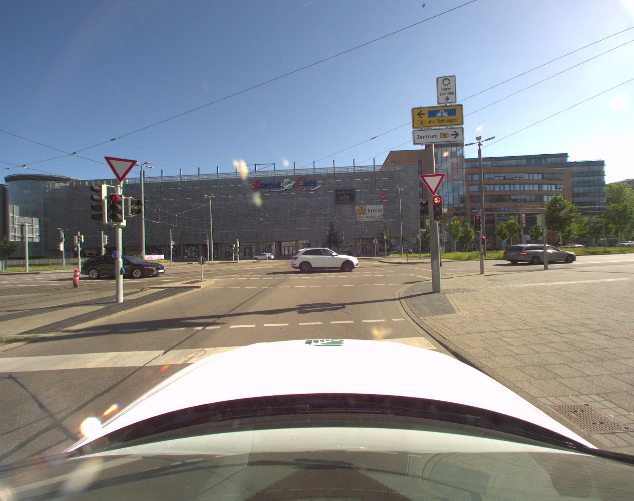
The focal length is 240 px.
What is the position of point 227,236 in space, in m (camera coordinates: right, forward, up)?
(-25.50, 64.17, 3.47)

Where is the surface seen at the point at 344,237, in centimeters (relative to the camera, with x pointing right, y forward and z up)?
(615, 6246, 310)

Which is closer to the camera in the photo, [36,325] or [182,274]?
[36,325]

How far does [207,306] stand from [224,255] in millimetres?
62308

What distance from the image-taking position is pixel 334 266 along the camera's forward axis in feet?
51.7

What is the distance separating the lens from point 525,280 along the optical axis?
9.43 m

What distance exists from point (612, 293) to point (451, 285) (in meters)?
3.98

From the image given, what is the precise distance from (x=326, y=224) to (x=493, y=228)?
1862 inches

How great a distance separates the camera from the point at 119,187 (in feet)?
23.6

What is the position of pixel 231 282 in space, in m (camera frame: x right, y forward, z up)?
(-4.30, 11.39, -1.58)

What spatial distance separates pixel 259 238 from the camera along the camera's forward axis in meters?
63.9

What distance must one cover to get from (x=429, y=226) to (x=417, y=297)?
51946mm

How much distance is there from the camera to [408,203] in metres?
61.7

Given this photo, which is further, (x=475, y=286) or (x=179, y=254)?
(x=179, y=254)

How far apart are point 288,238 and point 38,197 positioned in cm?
7229

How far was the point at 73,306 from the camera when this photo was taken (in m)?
6.67

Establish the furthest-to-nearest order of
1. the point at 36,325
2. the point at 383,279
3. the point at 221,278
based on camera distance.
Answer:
the point at 221,278
the point at 383,279
the point at 36,325

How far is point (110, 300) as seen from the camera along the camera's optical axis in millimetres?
7356

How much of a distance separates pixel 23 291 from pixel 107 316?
9216mm

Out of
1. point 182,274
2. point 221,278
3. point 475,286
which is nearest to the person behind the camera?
point 475,286

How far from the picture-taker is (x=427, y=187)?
26.3ft

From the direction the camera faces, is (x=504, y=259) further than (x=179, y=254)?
No

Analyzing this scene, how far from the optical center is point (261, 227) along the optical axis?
210 ft
